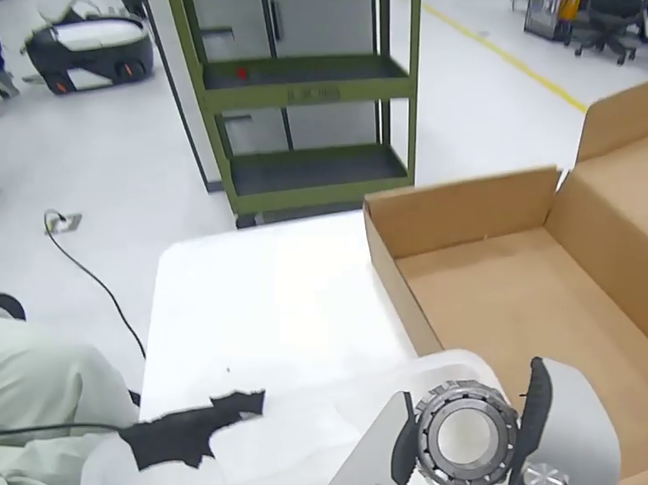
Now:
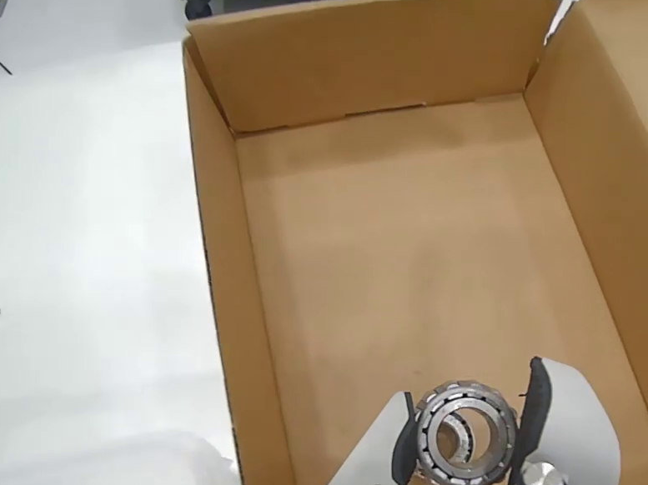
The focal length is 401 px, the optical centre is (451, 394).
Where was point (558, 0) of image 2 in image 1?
[560, 171]
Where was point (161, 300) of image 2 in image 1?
[343, 355]
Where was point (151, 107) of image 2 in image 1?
[311, 253]
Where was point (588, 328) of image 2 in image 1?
[629, 340]
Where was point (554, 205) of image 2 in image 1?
[582, 278]
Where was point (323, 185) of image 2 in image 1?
[436, 283]
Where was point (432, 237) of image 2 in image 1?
[513, 303]
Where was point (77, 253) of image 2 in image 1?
[277, 334]
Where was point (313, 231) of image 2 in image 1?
[437, 307]
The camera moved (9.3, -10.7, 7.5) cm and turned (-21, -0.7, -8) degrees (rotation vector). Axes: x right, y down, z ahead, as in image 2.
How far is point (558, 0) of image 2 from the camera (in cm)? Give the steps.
In image 1: (560, 171)
Lens distortion: too large to triangulate
Depth ~ 21.6 cm
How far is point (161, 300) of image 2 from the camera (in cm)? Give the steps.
In image 1: (343, 355)
Lens distortion: too large to triangulate
Depth ~ 22.1 cm
